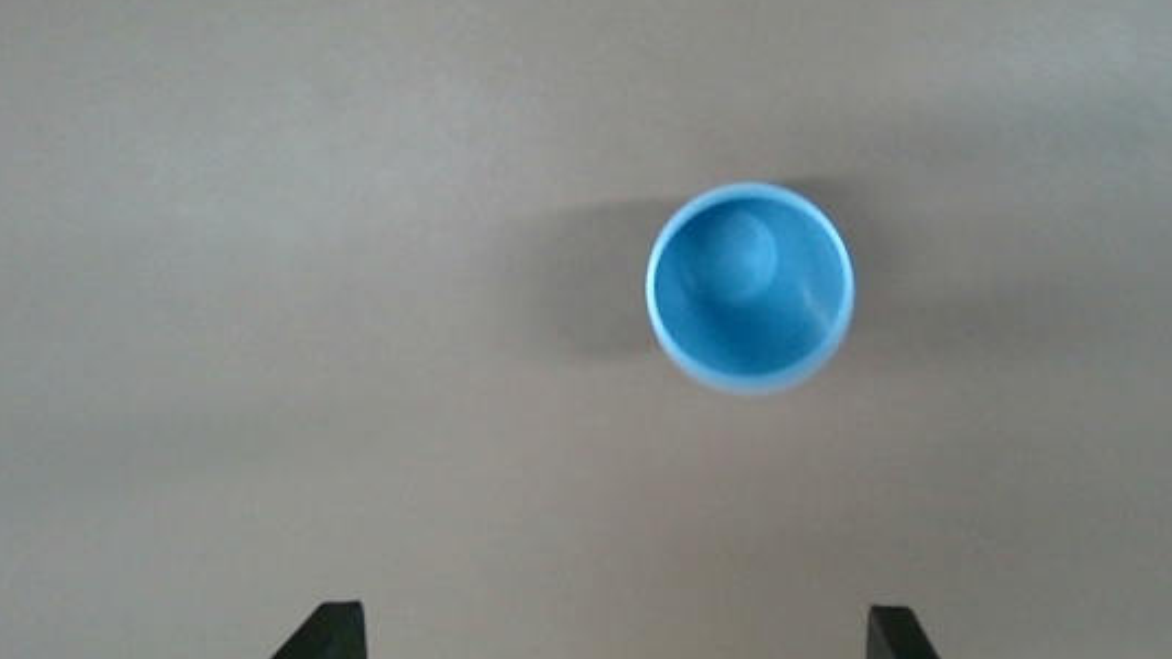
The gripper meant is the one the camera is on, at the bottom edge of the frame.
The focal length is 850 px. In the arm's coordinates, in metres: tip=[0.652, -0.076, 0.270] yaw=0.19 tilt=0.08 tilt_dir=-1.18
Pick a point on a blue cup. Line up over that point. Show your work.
Blue cup: at (747, 264)
Spot straight below the gripper: (640, 370)
Offset right in the image ≈ 0.054 m
Offset up in the image ≈ 0.052 m
Image right, in the arm's axes = (cos(yaw), sin(yaw)) = (cos(0.19), sin(0.19)) = (0.982, 0.189)
Image up, in the arm's axes = (-sin(yaw), cos(yaw)) = (-0.189, 0.982)
Move = offset right * image right + offset up * image up = 0.054 * (0.982, 0.189) + 0.052 * (-0.189, 0.982) = (0.043, 0.061) m
Goal = tip + move = (0.652, -0.076) + (0.043, 0.061) = (0.695, -0.015) m
Length of the move = sqrt(0.043^2 + 0.061^2) = 0.075 m
Lined up already (within 0.02 m)? 0.075 >= 0.02, so no
